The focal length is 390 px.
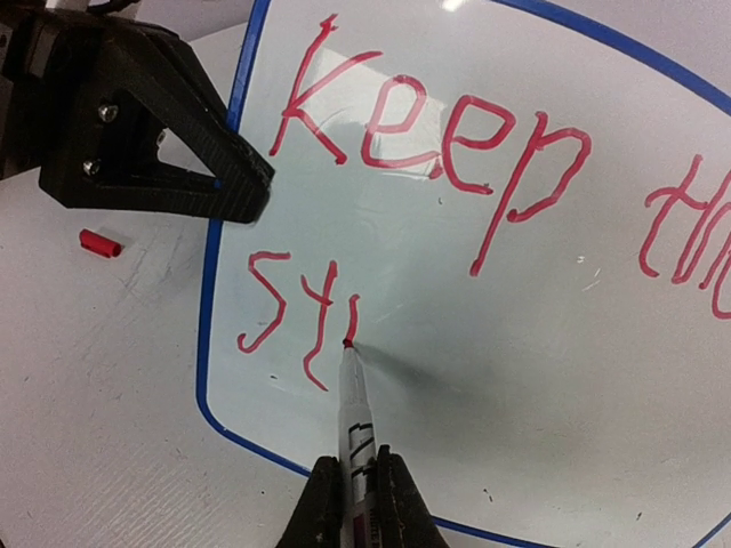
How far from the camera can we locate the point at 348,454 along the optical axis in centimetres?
9.5

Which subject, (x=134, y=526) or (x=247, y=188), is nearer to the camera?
(x=247, y=188)

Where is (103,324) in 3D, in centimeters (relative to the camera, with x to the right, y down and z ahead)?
(-17.9, 3.3, 23.9)

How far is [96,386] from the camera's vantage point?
21.3cm

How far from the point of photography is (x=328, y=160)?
12.3cm

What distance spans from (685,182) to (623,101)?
0.034m

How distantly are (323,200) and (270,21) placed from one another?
6.4 centimetres

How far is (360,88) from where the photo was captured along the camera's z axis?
0.111 m

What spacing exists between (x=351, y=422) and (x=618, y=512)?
0.530 feet

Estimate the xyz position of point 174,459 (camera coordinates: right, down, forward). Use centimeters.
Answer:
(-10.5, 10.5, 19.5)

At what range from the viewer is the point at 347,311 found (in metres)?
0.143

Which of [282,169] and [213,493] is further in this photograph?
[213,493]

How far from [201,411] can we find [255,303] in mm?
86

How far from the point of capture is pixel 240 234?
0.470 feet

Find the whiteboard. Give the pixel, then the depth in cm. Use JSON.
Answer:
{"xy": [548, 344], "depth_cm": 12.6}

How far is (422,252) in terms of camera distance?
12.6cm

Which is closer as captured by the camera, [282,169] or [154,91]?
[154,91]

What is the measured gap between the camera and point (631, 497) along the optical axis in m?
0.141
